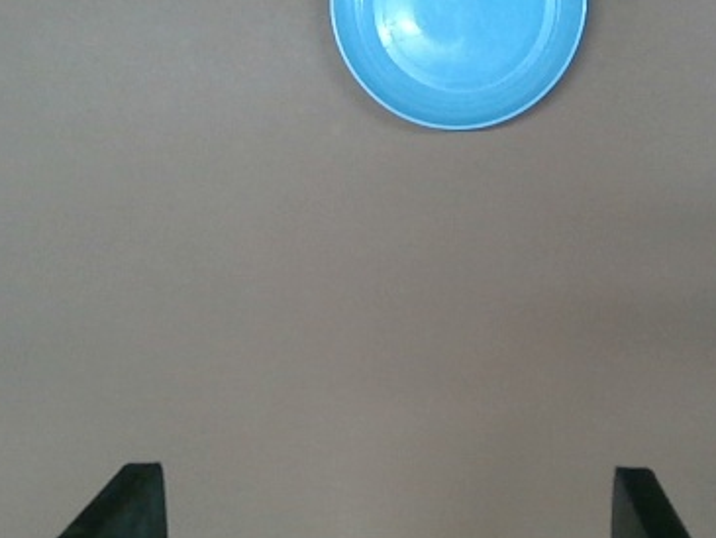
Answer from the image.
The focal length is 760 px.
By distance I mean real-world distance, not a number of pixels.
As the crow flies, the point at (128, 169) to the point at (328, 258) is 187 millimetres.
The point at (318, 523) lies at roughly 712 millimetres from the camera.
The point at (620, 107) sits 597 millimetres from the camera.
